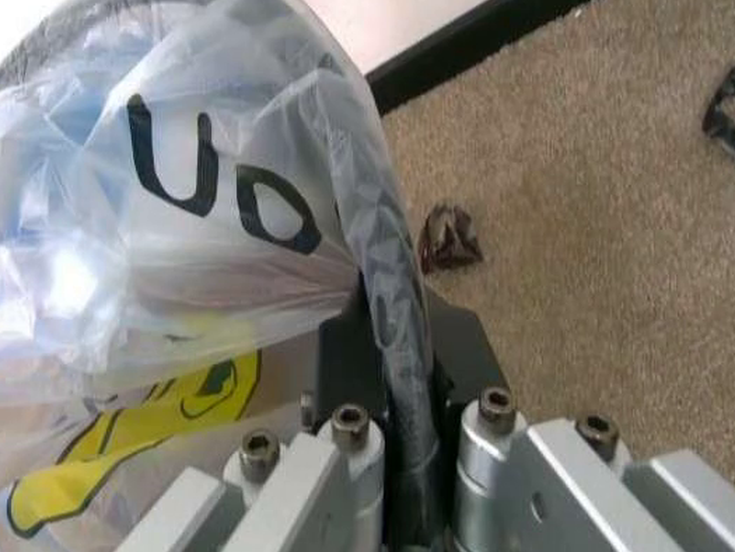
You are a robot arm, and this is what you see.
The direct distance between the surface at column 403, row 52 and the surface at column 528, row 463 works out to 45.0 centimeters.
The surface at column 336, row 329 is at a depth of 10.9 centimeters.
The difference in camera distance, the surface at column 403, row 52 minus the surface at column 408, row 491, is 38.9 centimeters.
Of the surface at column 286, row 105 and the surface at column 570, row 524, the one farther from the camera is the surface at column 286, row 105.
